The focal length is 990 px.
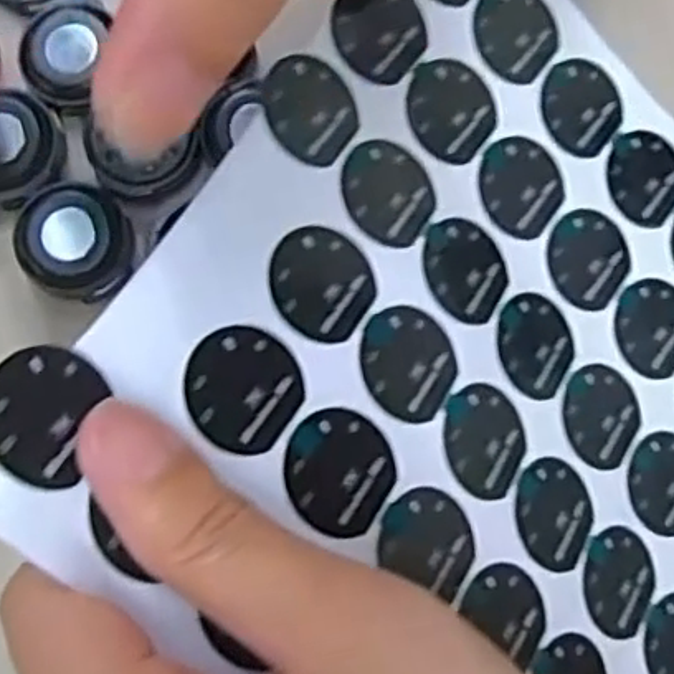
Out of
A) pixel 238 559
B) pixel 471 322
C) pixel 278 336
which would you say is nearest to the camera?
pixel 238 559

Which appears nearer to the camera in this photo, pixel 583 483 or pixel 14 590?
pixel 14 590

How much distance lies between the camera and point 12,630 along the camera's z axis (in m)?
0.162

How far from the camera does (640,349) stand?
246mm

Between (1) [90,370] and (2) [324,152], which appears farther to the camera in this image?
(2) [324,152]

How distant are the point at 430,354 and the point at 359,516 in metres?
0.039

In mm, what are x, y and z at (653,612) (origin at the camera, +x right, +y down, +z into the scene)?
(74, 64, 237)

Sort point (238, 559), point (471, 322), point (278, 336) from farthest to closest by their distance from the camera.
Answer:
point (471, 322) → point (278, 336) → point (238, 559)

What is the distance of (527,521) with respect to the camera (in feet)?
0.720

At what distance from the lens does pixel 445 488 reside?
0.207m

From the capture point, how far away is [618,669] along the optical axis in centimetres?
23.0

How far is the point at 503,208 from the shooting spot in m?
0.232

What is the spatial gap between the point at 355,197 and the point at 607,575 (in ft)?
0.340

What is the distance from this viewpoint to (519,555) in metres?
0.216

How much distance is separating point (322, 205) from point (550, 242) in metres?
0.063

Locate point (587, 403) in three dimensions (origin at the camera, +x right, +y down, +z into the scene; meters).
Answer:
(0.059, 0.016, 0.236)

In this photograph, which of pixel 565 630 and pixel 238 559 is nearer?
pixel 238 559

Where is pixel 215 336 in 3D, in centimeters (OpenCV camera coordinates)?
(-2.3, 0.0, 19.0)

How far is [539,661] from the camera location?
0.216 meters

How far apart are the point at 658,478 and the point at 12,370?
0.156m

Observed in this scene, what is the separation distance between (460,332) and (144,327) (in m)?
0.071

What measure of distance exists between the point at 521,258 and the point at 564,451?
46 mm

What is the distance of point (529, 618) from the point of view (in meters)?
0.215
